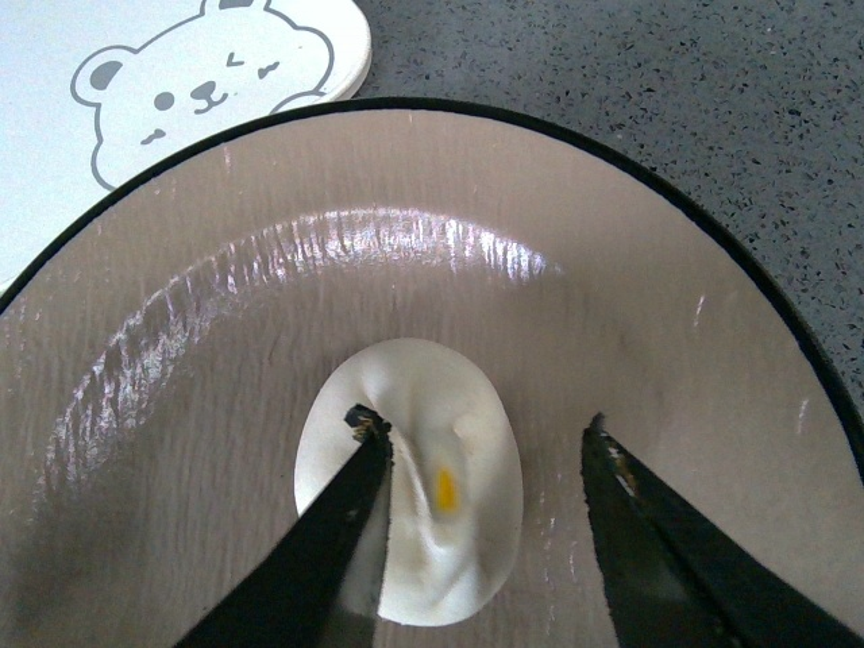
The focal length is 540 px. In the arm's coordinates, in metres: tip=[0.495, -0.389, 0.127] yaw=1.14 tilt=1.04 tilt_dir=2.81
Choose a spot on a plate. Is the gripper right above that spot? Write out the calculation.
Plate: at (650, 338)
Spot straight below the gripper: (482, 463)
Offset right in the image ≈ 0.040 m
Offset up in the image ≈ 0.030 m
Image right, in the arm's axes = (cos(yaw), sin(yaw)) = (cos(1.14), sin(1.14)) = (0.418, 0.909)
Image up, in the arm's axes = (-sin(yaw), cos(yaw)) = (-0.909, 0.418)
Move = offset right * image right + offset up * image up = 0.040 * (0.418, 0.909) + 0.030 * (-0.909, 0.418) = (-0.011, 0.049) m
Goal = tip + move = (0.495, -0.389) + (-0.011, 0.049) = (0.484, -0.340) m
Length of the move = sqrt((-0.011)^2 + 0.049^2) = 0.050 m
Lined up (within 0.02 m)? 0.050 >= 0.02, so no
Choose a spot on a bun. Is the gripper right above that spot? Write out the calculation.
Bun: at (411, 493)
Spot straight below the gripper: (482, 463)
Offset right in the image ≈ -0.015 m
Offset up in the image ≈ -0.007 m
Image right, in the arm's axes = (cos(yaw), sin(yaw)) = (cos(1.14), sin(1.14)) = (0.418, 0.909)
Image up, in the arm's axes = (-sin(yaw), cos(yaw)) = (-0.909, 0.418)
Move = offset right * image right + offset up * image up = -0.015 * (0.418, 0.909) + (-0.007) * (-0.909, 0.418) = (0.000, -0.017) m
Goal = tip + move = (0.495, -0.389) + (0.000, -0.017) = (0.495, -0.406) m
Length of the move = sqrt(0.000^2 + (-0.017)^2) = 0.017 m
Lined up (within 0.02 m)? 0.017 < 0.02, so yes
